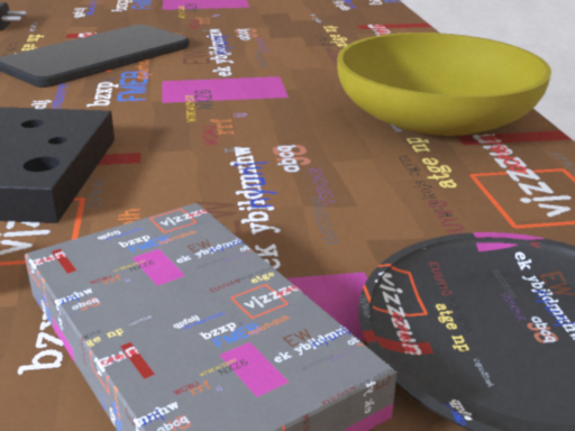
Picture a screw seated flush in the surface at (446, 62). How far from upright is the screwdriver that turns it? 54 degrees
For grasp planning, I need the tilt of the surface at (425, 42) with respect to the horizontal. 84 degrees
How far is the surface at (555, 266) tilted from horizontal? 20 degrees
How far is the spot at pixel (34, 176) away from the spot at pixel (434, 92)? 285 millimeters
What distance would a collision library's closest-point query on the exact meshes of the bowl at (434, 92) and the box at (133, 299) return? 146 millimeters
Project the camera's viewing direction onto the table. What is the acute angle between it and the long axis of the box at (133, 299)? 35 degrees
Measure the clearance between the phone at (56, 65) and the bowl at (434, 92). 179 millimeters
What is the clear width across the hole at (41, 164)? 18 millimeters
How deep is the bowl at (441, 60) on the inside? 35 millimeters
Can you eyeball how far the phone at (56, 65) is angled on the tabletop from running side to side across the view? 49 degrees
